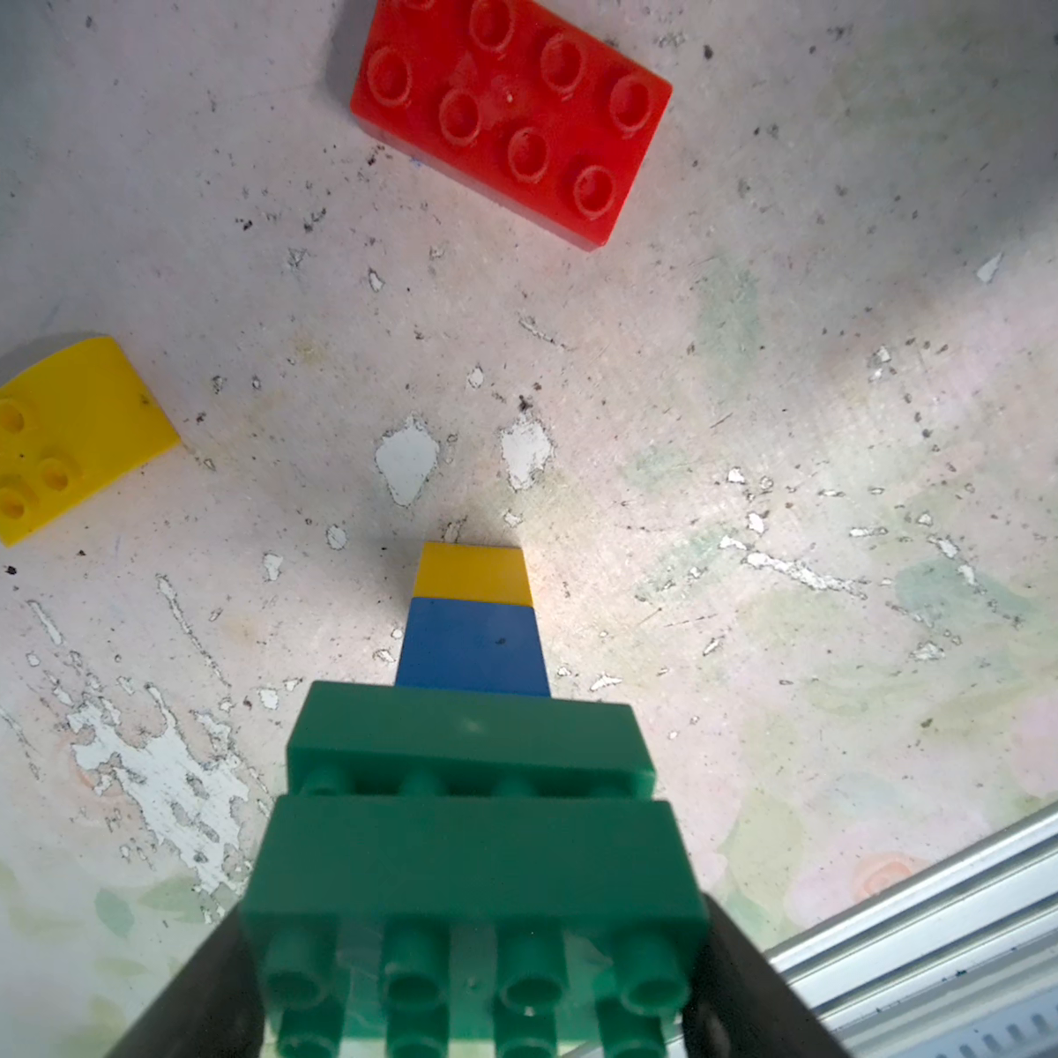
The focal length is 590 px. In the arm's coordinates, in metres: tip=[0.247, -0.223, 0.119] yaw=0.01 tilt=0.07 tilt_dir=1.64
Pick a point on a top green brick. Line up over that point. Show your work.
Top green brick: at (468, 860)
Where the gripper would land: (472, 903)
Gap right in the image ≈ 0.000 m
Gap up in the image ≈ 0.026 m
Image right, in the arm's axes = (cos(yaw), sin(yaw)) = (cos(0.01), sin(0.01)) = (1.000, 0.010)
Image up, in the arm's axes = (-sin(yaw), cos(yaw)) = (-0.010, 1.000)
Move = gap right * image right + gap up * image up = 0.000 * (1.000, 0.010) + 0.026 * (-0.010, 1.000) = (0.000, 0.026) m
Target = tip + move = (0.247, -0.223) + (0.000, 0.026) = (0.247, -0.197) m
Distance to move = sqrt(0.000^2 + 0.026^2) = 0.026 m
Lined up before moving (within 0.02 m)? 0.026 >= 0.02, so no
